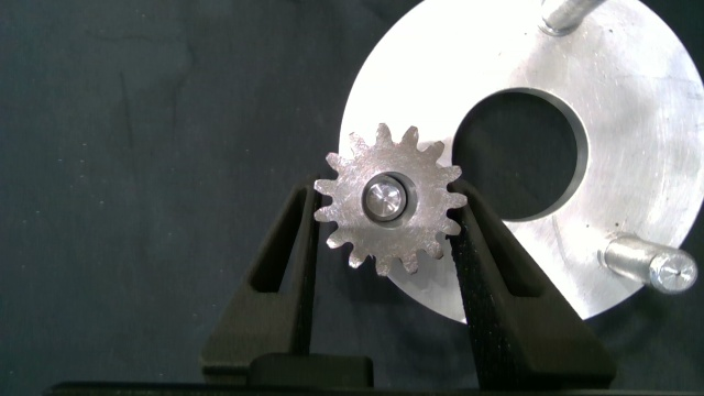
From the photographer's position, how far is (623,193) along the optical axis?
13.7 cm

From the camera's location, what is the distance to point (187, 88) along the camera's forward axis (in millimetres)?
150

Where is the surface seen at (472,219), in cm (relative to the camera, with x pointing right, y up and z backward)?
(3.3, -0.6, -9.8)

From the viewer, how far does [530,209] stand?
0.145 metres

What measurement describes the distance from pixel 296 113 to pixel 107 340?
131mm

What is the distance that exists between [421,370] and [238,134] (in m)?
0.126

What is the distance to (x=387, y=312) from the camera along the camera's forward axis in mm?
150

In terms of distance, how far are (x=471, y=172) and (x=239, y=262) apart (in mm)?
104

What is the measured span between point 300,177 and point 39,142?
4.62 inches

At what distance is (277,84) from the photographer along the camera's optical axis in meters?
0.147

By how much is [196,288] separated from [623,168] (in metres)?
0.181

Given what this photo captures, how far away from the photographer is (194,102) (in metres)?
0.150

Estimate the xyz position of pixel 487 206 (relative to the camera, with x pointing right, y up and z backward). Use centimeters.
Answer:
(4.0, -0.2, -10.4)

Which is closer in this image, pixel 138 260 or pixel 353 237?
pixel 353 237

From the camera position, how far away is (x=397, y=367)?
0.151m

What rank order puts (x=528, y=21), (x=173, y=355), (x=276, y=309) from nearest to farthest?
(x=276, y=309) → (x=528, y=21) → (x=173, y=355)

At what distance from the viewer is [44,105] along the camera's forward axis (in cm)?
15.4

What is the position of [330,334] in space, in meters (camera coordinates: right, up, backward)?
(-0.009, -0.058, -0.152)

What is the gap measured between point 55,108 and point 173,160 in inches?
2.27

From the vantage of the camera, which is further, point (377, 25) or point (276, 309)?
point (377, 25)

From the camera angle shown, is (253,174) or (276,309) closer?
(276,309)

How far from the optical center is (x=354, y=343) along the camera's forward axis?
0.498 feet

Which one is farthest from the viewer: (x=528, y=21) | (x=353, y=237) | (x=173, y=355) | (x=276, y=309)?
(x=173, y=355)
